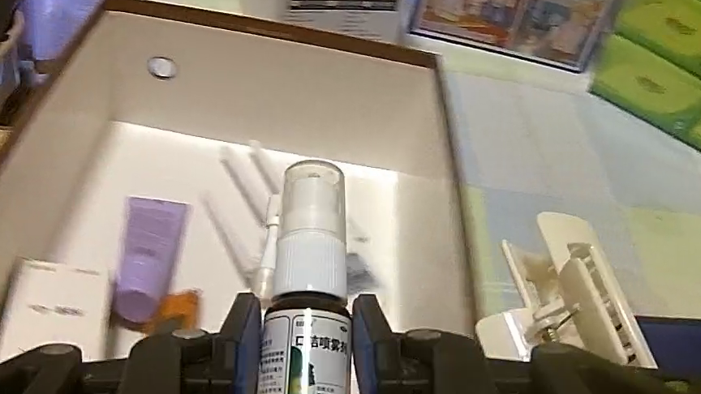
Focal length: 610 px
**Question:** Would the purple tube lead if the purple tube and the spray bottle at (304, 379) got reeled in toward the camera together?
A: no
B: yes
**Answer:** A

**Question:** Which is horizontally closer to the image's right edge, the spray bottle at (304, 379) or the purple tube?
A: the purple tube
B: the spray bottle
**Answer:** B

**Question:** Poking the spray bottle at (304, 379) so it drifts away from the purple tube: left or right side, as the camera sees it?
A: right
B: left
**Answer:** B

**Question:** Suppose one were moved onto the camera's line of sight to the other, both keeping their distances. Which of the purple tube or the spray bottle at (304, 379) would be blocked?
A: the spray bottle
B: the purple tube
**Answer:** B

